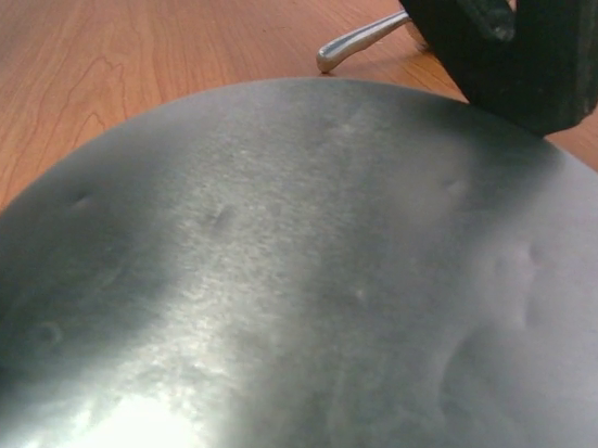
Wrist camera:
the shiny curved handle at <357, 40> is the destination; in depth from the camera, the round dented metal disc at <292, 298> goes farther
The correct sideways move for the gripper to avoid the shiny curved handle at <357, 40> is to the left.
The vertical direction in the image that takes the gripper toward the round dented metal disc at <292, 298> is up.
